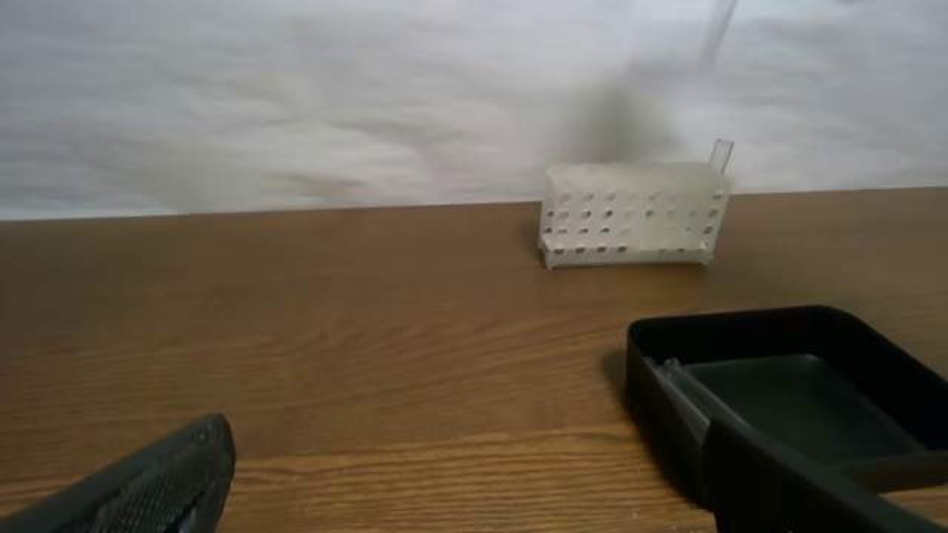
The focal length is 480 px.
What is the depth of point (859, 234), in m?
0.583
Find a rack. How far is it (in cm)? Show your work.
Pixel: (631, 215)
Edge pixels: (541, 207), (726, 202)
Apparent size = sqrt((726 - 541)^2 + (207 - 202)^2) = 185 px
Actual size ≈ 18.4 cm
Distance = focal length * actual size / apparent size = 480 * 18.4 / 185 = 47.7 cm
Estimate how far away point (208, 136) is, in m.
0.561
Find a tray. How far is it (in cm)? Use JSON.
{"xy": [793, 393], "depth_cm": 34.7}
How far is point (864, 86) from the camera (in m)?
0.630
